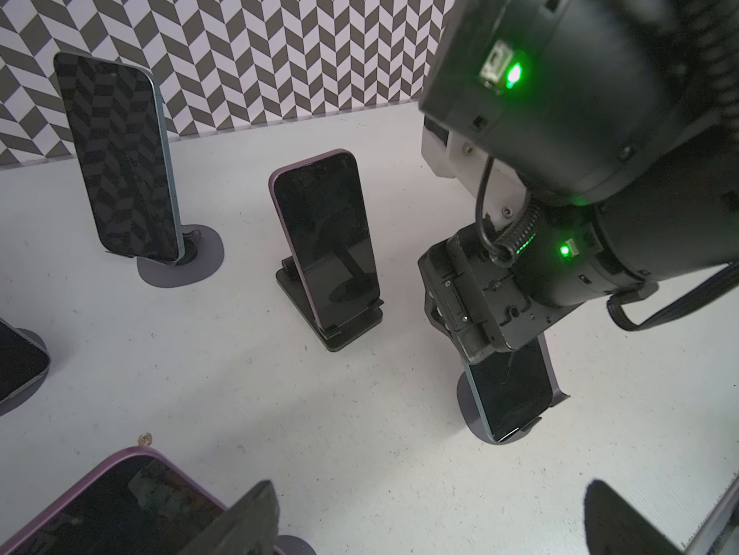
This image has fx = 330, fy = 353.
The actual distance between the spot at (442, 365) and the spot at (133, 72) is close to 14 inches.
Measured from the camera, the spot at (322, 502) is 11 inches away.
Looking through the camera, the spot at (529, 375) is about 10 inches away.
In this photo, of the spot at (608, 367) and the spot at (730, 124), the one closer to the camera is the spot at (730, 124).
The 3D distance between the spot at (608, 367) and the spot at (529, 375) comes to 7 inches.
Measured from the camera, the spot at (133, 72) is 12 inches away.
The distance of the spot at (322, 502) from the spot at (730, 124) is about 13 inches.
